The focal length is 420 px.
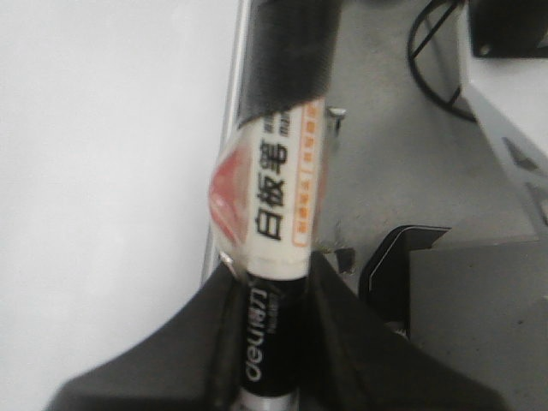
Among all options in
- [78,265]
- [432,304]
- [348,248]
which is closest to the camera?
[78,265]

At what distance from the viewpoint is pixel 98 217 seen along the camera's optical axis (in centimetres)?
33.5

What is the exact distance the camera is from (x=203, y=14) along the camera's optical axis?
45.8cm

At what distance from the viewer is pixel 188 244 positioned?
405 millimetres

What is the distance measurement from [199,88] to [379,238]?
772 millimetres

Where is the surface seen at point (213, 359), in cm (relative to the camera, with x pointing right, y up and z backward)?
(-0.9, -2.7, -6.5)

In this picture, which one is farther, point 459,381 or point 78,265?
point 78,265

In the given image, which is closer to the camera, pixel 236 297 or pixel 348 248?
pixel 236 297

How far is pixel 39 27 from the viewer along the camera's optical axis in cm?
31.6

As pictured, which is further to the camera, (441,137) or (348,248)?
(441,137)

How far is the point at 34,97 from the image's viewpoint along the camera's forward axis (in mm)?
308

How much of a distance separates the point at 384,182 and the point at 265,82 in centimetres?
108.7

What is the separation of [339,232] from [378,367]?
1053 mm

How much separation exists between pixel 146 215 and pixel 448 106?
1.053 metres

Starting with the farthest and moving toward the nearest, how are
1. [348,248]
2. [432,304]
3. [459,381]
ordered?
[348,248]
[432,304]
[459,381]

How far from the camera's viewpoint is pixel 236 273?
0.341ft

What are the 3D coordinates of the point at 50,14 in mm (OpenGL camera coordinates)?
(-171, 132, -324)

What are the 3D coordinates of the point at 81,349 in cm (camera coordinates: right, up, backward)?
(-14.4, -12.2, -31.5)

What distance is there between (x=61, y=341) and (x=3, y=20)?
0.231 metres

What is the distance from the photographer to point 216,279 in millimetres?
106

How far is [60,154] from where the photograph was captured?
12.48 inches

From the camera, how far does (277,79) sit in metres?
0.090

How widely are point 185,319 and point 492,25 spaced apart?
1.255ft
